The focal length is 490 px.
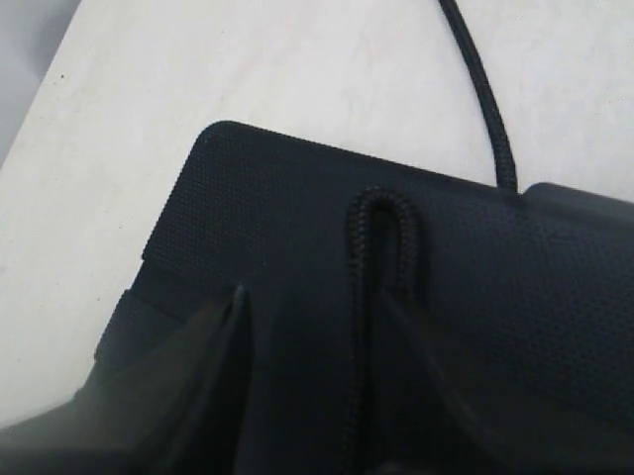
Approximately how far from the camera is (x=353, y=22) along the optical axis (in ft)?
0.820

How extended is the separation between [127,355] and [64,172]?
0.597ft

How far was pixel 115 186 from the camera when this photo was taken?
28.4cm

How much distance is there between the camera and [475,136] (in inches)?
8.03

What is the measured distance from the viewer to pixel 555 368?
0.115 m

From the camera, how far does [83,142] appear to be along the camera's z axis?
1.008 feet

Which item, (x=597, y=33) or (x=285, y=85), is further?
(x=285, y=85)

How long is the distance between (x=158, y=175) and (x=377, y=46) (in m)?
0.136

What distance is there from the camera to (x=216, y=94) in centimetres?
27.4

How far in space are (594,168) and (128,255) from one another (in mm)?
222

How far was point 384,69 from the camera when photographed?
0.765 ft

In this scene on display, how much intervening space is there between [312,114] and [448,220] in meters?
0.124

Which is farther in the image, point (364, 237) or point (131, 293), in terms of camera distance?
point (131, 293)

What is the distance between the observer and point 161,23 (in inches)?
12.30

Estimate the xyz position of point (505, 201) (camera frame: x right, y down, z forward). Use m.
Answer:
(0.052, -0.004, 0.133)

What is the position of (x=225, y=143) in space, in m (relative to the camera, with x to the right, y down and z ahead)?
(-0.033, -0.026, 0.180)

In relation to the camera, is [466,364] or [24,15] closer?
[466,364]

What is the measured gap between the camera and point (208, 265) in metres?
0.165

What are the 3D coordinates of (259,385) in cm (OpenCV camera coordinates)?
(-1.6, 5.0, 14.3)

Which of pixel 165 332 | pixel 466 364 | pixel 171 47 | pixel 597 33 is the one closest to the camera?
pixel 466 364

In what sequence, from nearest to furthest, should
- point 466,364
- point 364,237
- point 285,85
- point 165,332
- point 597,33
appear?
point 466,364 → point 364,237 → point 165,332 → point 597,33 → point 285,85

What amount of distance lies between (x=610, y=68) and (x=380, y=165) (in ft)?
0.357

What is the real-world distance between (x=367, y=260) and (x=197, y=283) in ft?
0.199
